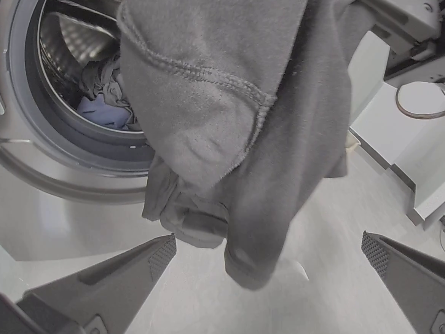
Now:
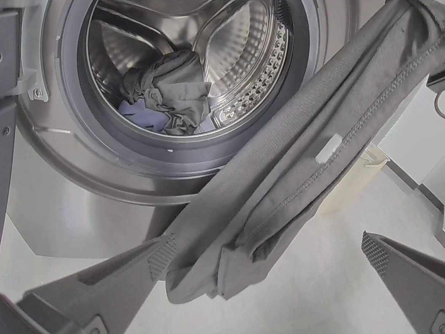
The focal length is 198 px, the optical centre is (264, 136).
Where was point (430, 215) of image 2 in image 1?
[402, 194]
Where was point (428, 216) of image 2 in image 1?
[400, 195]
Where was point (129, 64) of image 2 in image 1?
[92, 53]
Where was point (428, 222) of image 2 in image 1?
[399, 201]
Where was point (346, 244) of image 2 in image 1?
[319, 226]
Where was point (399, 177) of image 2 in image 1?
[372, 157]
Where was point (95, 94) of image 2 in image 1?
[51, 97]
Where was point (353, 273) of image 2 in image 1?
[326, 253]
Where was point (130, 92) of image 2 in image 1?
[89, 87]
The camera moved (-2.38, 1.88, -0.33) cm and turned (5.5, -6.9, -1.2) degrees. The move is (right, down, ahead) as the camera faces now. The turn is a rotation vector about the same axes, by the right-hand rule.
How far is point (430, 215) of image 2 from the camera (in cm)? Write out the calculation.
In image 1: (402, 194)
Lens distortion: too large to triangulate
Depth by eye ≈ 154.6 cm
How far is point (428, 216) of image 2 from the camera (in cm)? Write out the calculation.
In image 1: (400, 195)
Lens distortion: too large to triangulate
Depth by eye ≈ 149.3 cm
